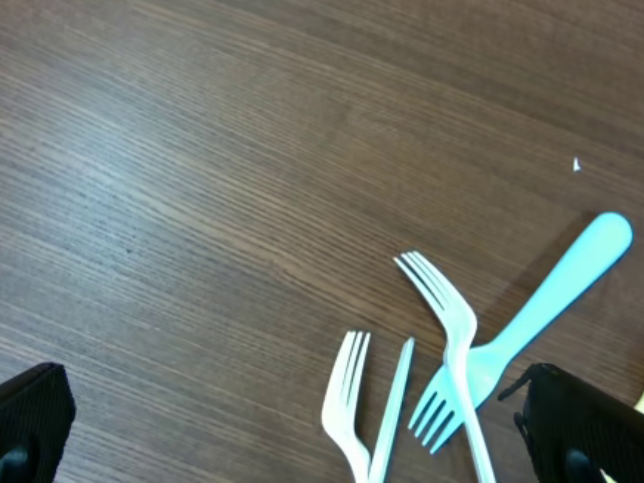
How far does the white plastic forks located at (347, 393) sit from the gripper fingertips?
5.6 in
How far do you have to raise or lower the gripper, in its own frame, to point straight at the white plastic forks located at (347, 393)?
4.1 in down
